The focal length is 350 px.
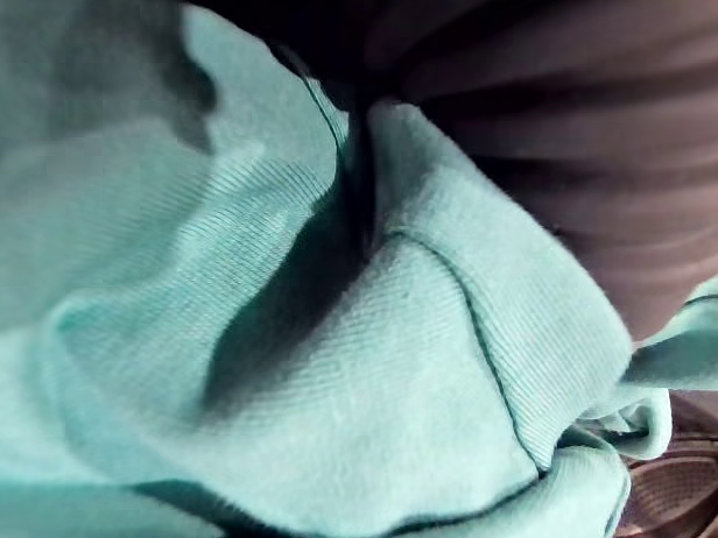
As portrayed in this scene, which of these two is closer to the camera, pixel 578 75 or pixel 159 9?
pixel 578 75

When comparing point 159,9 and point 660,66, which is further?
point 159,9

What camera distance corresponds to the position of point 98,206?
5.1 cm

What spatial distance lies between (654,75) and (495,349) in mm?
39

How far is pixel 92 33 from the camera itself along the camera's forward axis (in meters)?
0.060

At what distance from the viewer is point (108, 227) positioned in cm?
5.1

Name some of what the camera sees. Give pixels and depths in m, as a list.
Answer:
- teal cloth (342, 374): 0.045 m

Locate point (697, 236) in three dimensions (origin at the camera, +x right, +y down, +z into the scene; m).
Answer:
(0.051, -0.005, 0.051)

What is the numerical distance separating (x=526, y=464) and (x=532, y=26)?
0.211 feet

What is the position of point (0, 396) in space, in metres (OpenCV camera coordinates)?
(-0.043, 0.015, 0.043)

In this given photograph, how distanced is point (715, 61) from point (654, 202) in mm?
17

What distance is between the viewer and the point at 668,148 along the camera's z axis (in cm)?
4.3

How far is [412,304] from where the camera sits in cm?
5.0

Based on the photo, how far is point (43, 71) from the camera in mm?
57

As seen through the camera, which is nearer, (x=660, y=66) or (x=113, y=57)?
(x=660, y=66)

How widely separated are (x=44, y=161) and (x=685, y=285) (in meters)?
0.101

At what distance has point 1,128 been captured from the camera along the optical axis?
52mm

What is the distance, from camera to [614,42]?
0.122 ft
